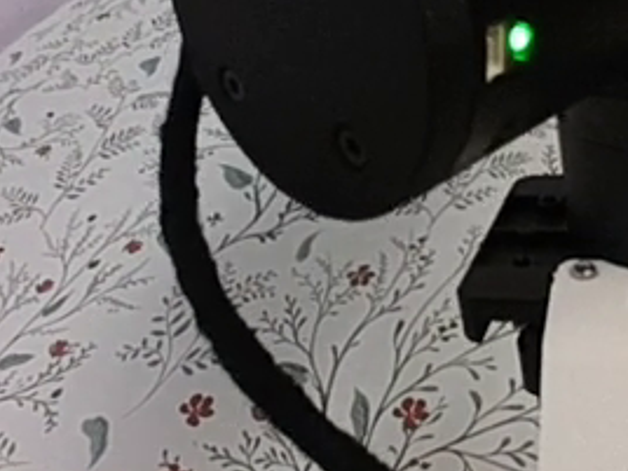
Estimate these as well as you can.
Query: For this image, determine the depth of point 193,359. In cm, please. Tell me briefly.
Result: Relative to the camera, point 193,359 sits at a depth of 38 cm.
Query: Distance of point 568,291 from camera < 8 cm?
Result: no
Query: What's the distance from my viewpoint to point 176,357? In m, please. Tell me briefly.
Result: From where the picture was taken, point 176,357 is about 0.38 m away.
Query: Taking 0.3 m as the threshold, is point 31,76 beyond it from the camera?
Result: yes
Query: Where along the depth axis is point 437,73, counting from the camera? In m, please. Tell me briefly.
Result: The range from the camera to point 437,73 is 0.08 m.
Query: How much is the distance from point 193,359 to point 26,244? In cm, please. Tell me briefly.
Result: A straight line from point 193,359 to point 26,244 would be 16 cm long.
